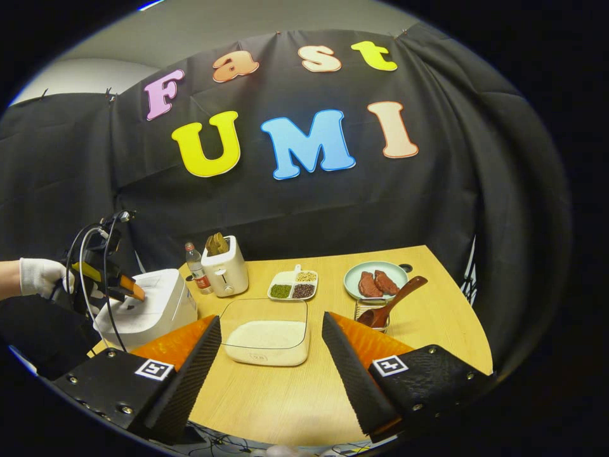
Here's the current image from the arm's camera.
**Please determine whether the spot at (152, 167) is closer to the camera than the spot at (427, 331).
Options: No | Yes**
No

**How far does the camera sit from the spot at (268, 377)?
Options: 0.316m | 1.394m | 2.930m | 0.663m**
0.316m

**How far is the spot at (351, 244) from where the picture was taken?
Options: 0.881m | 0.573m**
0.881m

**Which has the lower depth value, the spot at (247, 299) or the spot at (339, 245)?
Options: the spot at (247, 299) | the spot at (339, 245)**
the spot at (247, 299)

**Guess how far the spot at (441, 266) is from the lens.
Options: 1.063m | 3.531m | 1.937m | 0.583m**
0.583m

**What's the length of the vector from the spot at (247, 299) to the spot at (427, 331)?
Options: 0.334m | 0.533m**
0.533m

